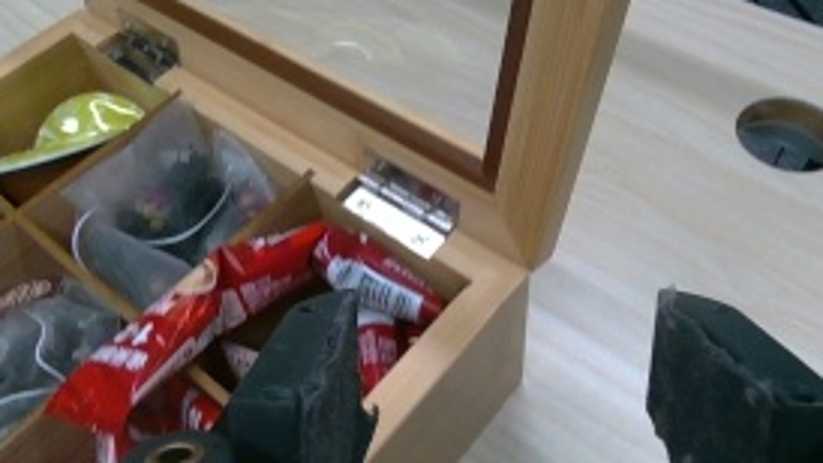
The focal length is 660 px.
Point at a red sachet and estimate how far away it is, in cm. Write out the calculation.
Location: (253, 272)
Edge pixels: (68, 419), (315, 222)
Span in pixels = √((315 − 68)² + (419 − 222)²) = 316 px
Actual span ≈ 8.5 cm
Distance from the camera = focal length × actual span / span in pixels = 660 × 8.5 / 316 = 17.8 cm
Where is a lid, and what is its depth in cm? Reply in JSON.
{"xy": [409, 46], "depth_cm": 36.1}
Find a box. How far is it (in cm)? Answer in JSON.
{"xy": [470, 151], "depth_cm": 19.1}
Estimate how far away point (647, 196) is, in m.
0.29
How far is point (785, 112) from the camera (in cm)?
32.7
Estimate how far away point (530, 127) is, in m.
0.16
